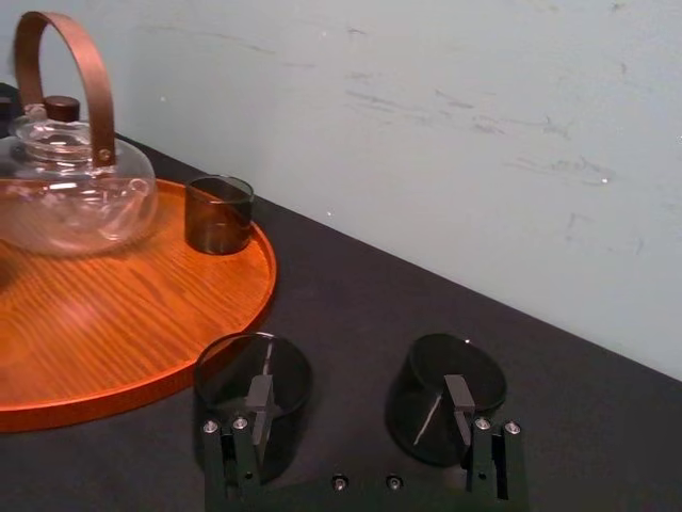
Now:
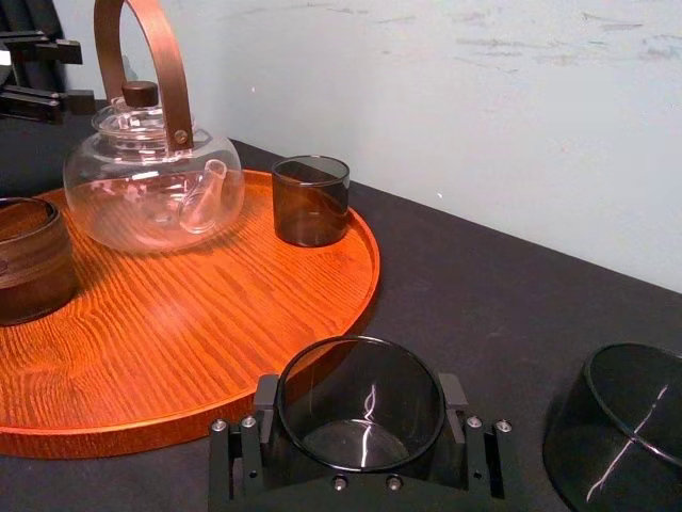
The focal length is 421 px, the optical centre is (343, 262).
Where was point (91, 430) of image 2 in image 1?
[31, 406]
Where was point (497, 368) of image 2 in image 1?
[361, 354]
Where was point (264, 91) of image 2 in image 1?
[174, 102]
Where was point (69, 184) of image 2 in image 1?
out of view
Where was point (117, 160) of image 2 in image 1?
[34, 168]
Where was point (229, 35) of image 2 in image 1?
[140, 45]
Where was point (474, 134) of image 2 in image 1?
[358, 168]
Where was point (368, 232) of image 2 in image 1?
[267, 243]
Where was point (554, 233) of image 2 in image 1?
[415, 250]
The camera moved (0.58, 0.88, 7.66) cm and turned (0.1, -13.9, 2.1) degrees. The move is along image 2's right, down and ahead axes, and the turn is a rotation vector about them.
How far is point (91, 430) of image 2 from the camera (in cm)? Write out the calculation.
In image 1: (31, 406)
Lens distortion: small
Without the rotation = (31, 406) rotated by (-0.1, 13.9, -2.1) degrees = (172, 396)
Parallax in x = 172 - 91 = 81 px
Pixels from centre = 172 - 343 = -171 px
Depth = (focal length · move right - pixels from centre · move ahead) / parallax = (421 · 0.58 - (-171) · 7.66) / 81 = (244.18 - (-1309.86)) / 81 = 1554.04 / 81 = 19.2 cm
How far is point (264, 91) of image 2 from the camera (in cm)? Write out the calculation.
In image 1: (174, 102)
Lens distortion: small
Without the rotation = (174, 102) rotated by (-0.1, 13.9, -2.1) degrees = (279, 117)
Parallax in y = 117 - 91 = 26 px
Pixels from centre = 117 - 262 = -145 px
Depth = (focal length · move down - pixels from centre · move ahead) / parallax = (421 · 0.88 - (-145) · 7.66) / 26 = (370.48 - (-1110.7)) / 26 = 1481.18 / 26 = 57.0 cm
